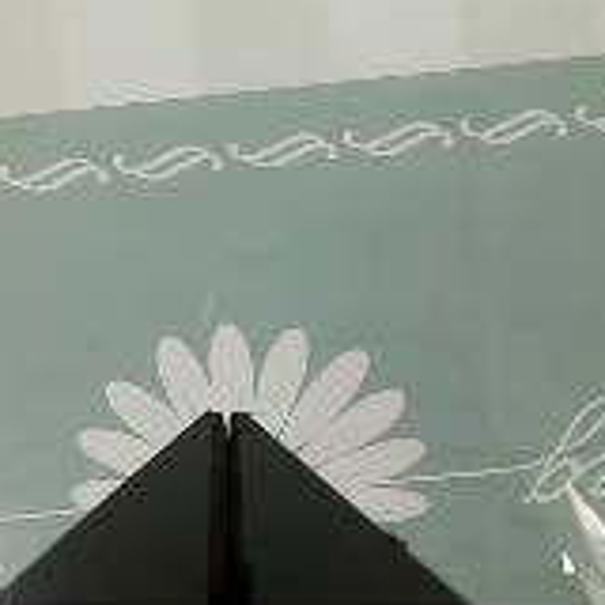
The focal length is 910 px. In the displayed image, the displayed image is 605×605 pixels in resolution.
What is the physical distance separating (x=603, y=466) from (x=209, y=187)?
165 millimetres

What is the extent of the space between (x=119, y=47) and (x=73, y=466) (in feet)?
0.45

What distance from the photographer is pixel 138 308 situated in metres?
0.29

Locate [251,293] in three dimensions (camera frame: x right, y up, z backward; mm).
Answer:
(-16, 3, -289)

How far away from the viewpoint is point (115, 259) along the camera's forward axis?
0.28 meters

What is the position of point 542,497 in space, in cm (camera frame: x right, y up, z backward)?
(8.2, -6.7, -31.9)

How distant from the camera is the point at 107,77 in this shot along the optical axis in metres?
0.27

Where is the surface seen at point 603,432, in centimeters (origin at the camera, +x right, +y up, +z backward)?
(10.1, -4.4, -31.4)

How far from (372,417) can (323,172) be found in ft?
0.28

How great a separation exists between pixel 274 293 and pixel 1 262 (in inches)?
3.39

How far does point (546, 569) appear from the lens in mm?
327

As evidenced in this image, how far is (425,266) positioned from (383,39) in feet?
0.23

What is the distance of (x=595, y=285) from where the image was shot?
0.30 m

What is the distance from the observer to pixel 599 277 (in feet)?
0.98

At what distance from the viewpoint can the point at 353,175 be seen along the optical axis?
28.2 centimetres

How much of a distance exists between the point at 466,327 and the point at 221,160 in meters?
0.10

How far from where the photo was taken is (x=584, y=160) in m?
0.29

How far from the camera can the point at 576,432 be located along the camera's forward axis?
12.34 inches
